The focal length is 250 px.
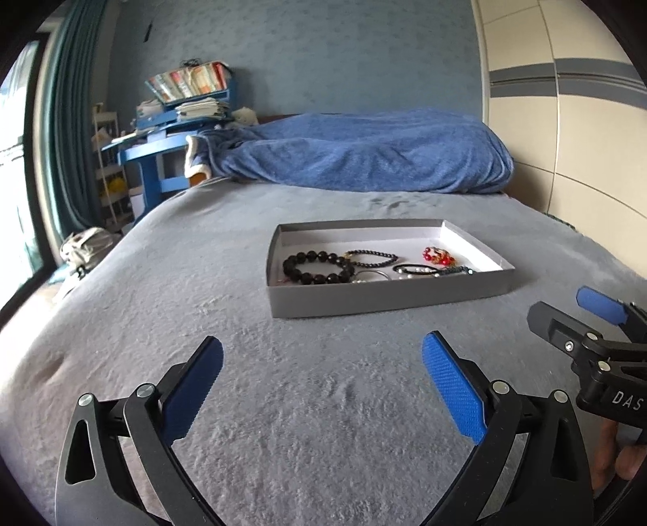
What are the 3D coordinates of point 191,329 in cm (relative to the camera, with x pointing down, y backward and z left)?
(6.1, -21.6, 13.0)

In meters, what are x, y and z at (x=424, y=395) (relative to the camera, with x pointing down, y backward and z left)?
(0.093, -0.154, -0.074)

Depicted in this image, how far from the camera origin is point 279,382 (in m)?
0.171

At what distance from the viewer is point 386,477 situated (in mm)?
102

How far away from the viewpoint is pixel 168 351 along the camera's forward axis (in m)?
0.186

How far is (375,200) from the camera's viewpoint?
66.6 cm

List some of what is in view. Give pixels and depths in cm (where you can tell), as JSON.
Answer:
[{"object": "thin dark bead bracelet", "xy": [374, 258]}, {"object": "crumpled blue blanket", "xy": [364, 162], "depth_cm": 86.9}, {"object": "grey bedspread", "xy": [307, 405], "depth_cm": 15.3}, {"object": "black bead bracelet", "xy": [318, 267]}, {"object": "shallow grey box", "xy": [388, 297], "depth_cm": 23.2}]

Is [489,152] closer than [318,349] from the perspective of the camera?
No

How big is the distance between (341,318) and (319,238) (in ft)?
0.608

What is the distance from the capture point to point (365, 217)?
512mm

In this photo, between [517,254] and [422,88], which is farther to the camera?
[422,88]

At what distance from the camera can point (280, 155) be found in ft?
2.927

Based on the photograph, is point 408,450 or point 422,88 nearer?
point 408,450

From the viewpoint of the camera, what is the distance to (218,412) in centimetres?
14.3

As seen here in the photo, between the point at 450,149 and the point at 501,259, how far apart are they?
77.5cm

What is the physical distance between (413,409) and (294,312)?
13.6 cm

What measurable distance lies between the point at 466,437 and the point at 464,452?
0.038 ft

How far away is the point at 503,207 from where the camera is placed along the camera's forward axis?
2.257ft
